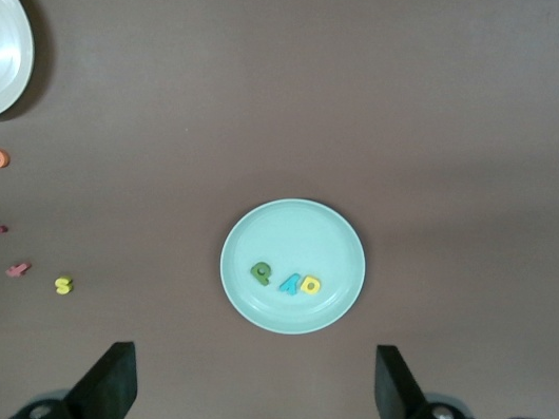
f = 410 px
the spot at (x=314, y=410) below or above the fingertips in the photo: below
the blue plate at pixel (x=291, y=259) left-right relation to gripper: right
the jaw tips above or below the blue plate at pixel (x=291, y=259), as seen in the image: below
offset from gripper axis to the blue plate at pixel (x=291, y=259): right: 2.2 centimeters, down: 6.4 centimeters
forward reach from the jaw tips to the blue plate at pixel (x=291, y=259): 40.8 centimeters
